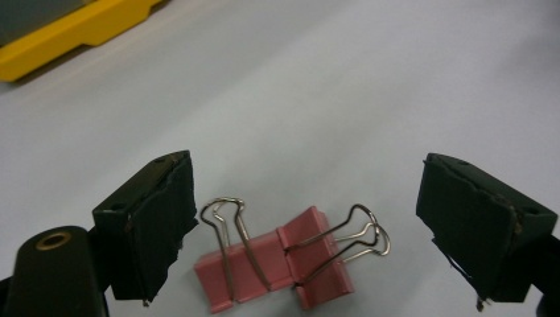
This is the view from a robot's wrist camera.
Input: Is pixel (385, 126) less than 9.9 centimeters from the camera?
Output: no
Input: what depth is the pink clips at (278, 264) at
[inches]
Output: 5
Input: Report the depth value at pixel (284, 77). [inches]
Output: 8
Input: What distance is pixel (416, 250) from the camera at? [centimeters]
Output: 15
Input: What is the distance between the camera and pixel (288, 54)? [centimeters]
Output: 22
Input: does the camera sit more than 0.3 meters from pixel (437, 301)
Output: no
